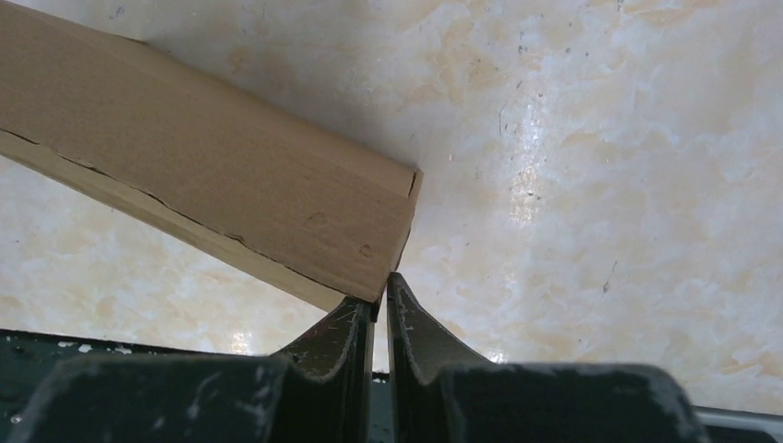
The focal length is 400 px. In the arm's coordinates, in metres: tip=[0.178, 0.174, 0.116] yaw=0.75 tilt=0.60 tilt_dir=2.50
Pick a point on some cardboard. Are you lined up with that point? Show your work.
Cardboard: pixel (286, 200)
Spot straight below the gripper: (404, 210)
Offset right in the picture ≈ -0.029 m
Offset up in the picture ≈ 0.032 m
Picture right, in the arm's axes = (cos(yaw), sin(yaw)) = (cos(0.75), sin(0.75)) = (0.732, 0.682)
Picture up, in the arm's axes = (-sin(yaw), cos(yaw)) = (-0.682, 0.732)
Move = offset right × picture right + offset up × picture up = -0.029 × (0.732, 0.682) + 0.032 × (-0.682, 0.732) = (-0.043, 0.004) m
Target = tip + move = (0.178, 0.174) + (-0.043, 0.004) = (0.135, 0.178) m
Distance to move = √((-0.043)² + 0.004²) = 0.043 m
Lined up (within 0.02 m)? 0.043 ≥ 0.02, so no
